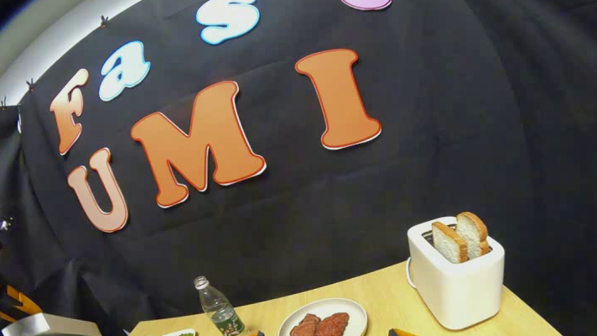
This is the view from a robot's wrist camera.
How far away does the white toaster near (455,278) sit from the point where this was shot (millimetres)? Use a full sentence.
The camera is separated from the white toaster near (455,278) by 314 millimetres.
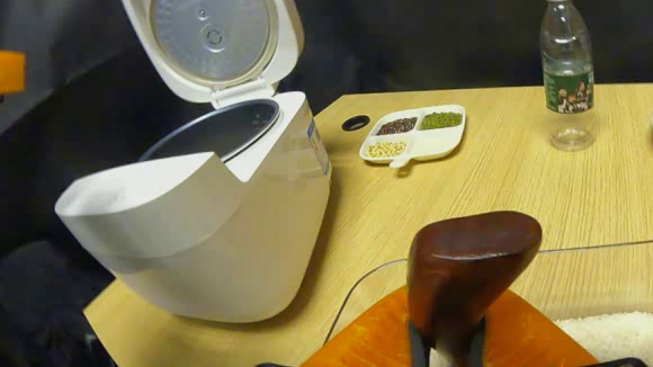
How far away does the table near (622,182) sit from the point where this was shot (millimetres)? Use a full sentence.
The camera is separated from the table near (622,182) by 293 millimetres.
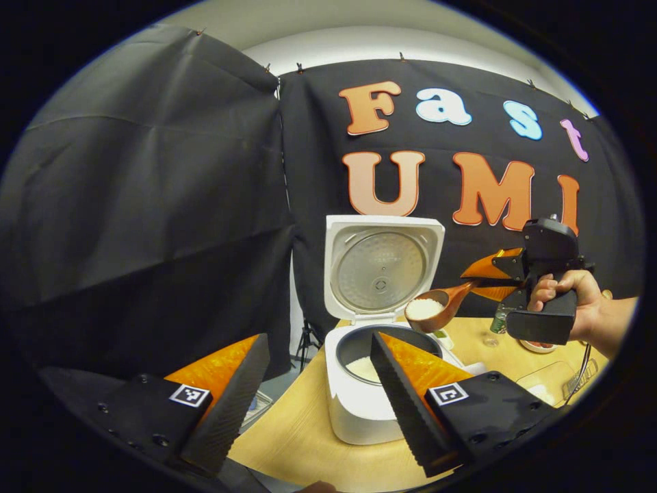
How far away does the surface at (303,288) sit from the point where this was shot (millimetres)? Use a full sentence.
The camera is separated from the surface at (303,288) by 1104 millimetres.
